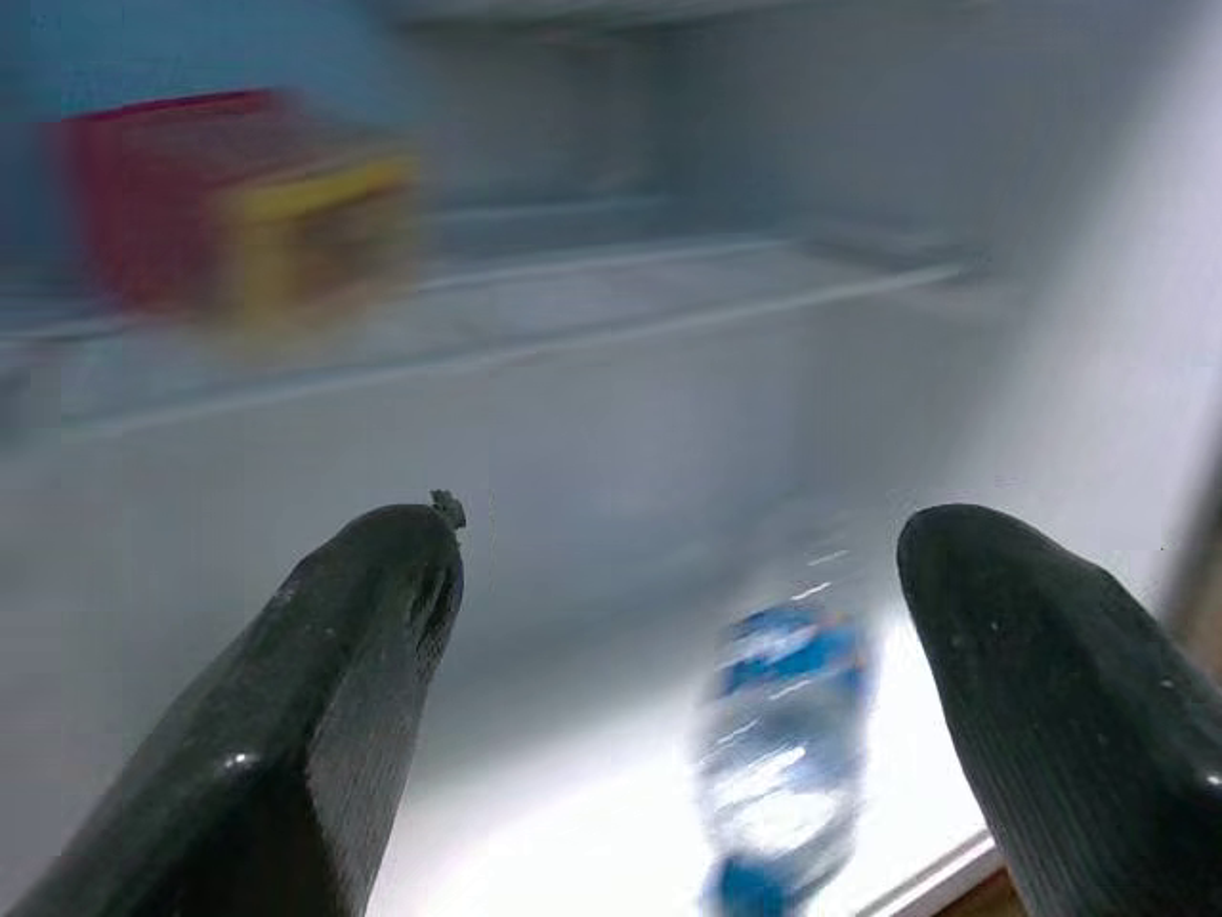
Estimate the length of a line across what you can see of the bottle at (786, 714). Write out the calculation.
Actual size ~ 5.8 cm
Endpoints: (709, 711), (864, 718)
Size in the image = sqrt((864 - 709)**2 + (718 - 711)**2) = 155 px
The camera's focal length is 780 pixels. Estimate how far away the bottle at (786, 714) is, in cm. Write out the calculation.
Depth = focal length * actual size / size in the image = 780 * 5.8 / 155 = 29.2 cm
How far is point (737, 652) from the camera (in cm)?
32.6
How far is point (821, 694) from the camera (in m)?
0.302
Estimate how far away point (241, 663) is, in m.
0.064
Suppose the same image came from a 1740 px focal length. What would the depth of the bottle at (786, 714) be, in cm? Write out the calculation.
Depth = focal length * actual size / size in the image = 1740 * 5.8 / 155 = 65.1 cm
